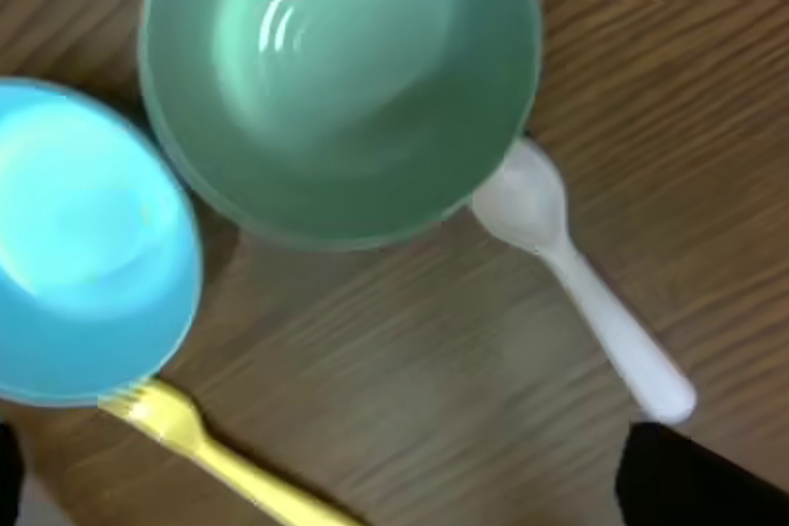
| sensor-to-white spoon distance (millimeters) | 238 |
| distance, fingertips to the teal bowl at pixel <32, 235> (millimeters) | 208 |
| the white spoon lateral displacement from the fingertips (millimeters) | 77 right |
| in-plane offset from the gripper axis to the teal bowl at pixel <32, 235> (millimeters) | 118 left / 42 down |
